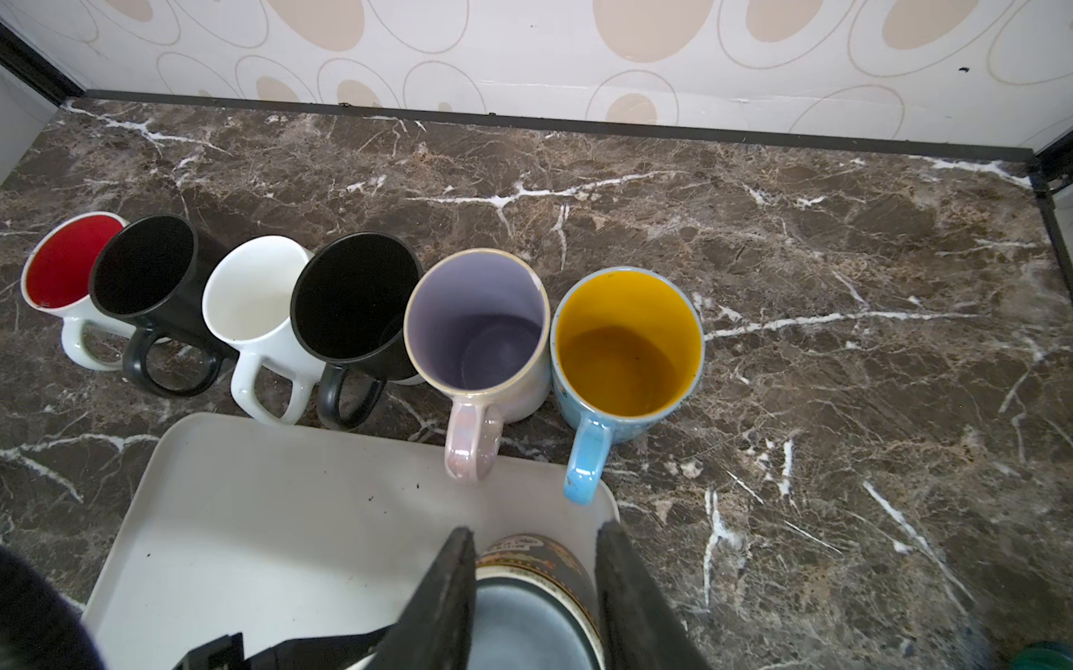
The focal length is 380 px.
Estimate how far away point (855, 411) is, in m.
0.29
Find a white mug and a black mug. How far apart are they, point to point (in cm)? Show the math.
White mug: at (255, 275), depth: about 29.9 cm
Black mug: at (355, 285), depth: about 28.6 cm
Offset in the image plane: about 8.7 cm
Depth offset = 29.9 - 28.6 = 1.3 cm
Distance = sqrt(offset in the image plane^2 + depth offset^2) = sqrt(8.7^2 + 1.3^2) = 8.8 cm
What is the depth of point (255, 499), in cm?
30.2
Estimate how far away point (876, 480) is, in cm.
27.7
